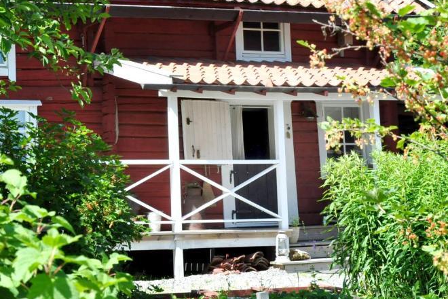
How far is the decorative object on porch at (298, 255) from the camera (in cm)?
1203.1
